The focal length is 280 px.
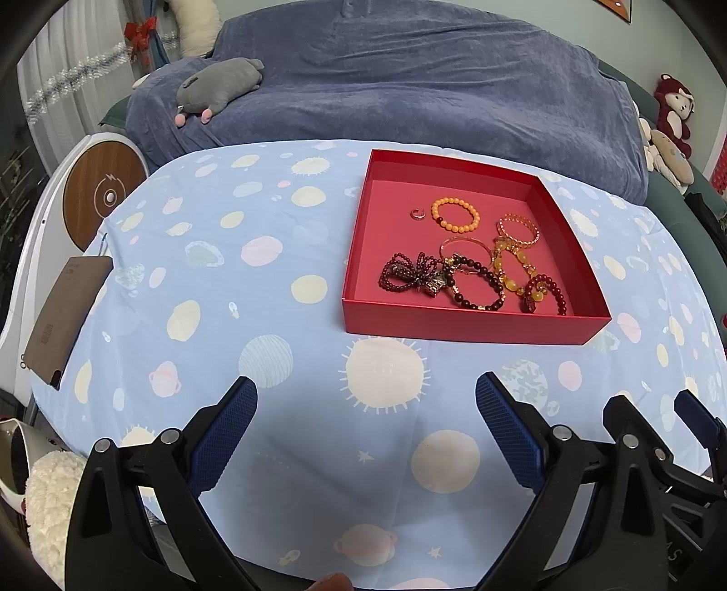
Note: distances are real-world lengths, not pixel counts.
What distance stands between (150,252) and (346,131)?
0.710 m

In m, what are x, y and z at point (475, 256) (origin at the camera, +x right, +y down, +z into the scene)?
(0.120, -0.043, 0.286)

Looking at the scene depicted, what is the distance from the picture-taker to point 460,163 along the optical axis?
1.072 feet

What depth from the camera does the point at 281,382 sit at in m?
0.204

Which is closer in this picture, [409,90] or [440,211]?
[440,211]

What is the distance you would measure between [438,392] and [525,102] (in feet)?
4.145

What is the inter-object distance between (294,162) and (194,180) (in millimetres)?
188

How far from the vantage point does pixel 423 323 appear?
0.677 feet

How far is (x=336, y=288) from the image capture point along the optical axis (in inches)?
10.18

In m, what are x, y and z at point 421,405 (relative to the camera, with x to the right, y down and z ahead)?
(0.043, 0.081, 0.194)

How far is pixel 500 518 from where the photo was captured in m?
0.135

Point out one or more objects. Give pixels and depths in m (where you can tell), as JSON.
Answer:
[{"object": "desk", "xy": [273, 318], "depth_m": 0.238}, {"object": "bracelets", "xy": [473, 277]}, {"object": "red box", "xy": [473, 321], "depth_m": 0.197}]

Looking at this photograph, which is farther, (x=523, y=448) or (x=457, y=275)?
(x=457, y=275)

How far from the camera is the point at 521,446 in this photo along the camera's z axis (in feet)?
0.221

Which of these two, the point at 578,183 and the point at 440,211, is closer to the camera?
the point at 440,211

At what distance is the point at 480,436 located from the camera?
0.581 ft

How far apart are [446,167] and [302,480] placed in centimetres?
37.9

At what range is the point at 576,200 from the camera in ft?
1.234
